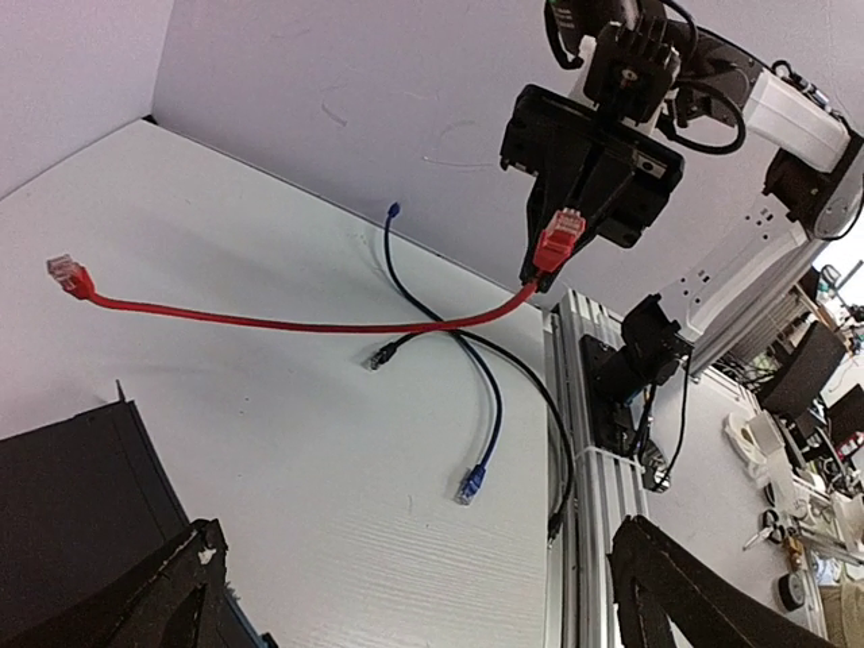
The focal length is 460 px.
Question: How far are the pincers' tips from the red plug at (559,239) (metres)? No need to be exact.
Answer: 0.14

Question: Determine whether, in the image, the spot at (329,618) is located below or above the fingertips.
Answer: below

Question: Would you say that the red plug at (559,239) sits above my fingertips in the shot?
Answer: yes

